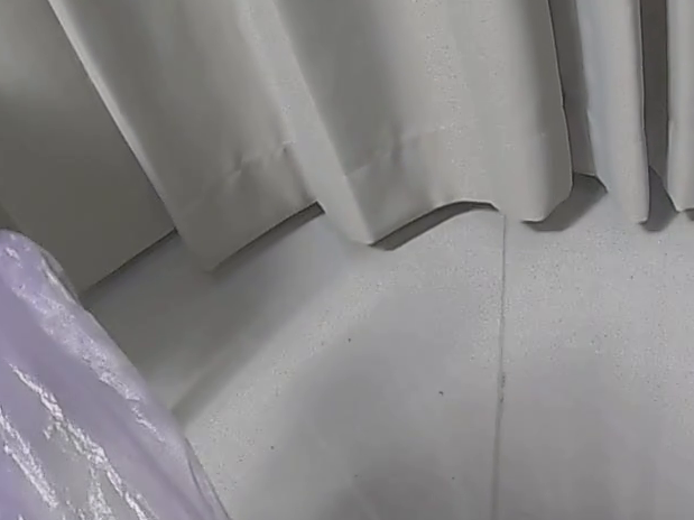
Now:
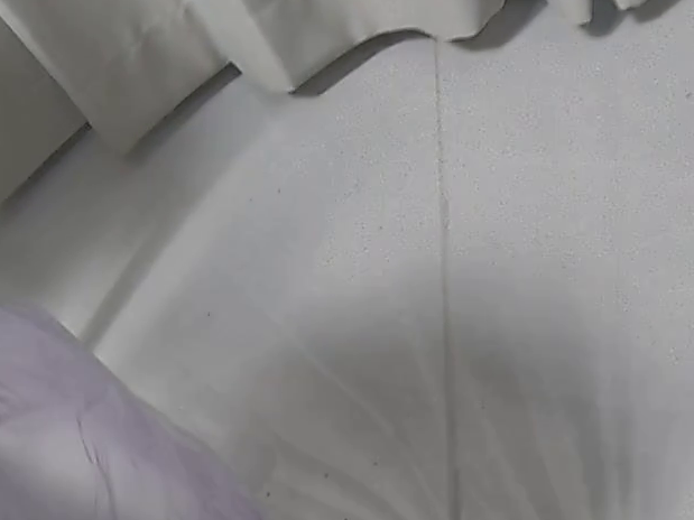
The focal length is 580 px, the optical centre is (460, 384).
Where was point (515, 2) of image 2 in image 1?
[580, 189]
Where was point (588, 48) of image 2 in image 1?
[644, 242]
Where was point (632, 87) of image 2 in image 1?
[681, 283]
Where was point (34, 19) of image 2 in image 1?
[145, 137]
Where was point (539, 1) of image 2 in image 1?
[602, 191]
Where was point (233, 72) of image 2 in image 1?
[318, 210]
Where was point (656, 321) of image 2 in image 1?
[685, 510]
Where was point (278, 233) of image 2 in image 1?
[345, 379]
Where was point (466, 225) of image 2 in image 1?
[520, 400]
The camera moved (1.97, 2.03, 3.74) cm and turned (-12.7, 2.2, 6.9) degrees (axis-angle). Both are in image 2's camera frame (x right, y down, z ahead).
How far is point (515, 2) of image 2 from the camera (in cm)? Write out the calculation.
In image 1: (580, 189)
Lens distortion: too large to triangulate
Depth by eye ≈ 50.1 cm
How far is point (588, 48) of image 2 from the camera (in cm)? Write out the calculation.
In image 1: (644, 242)
Lens distortion: too large to triangulate
Depth by eye ≈ 44.7 cm
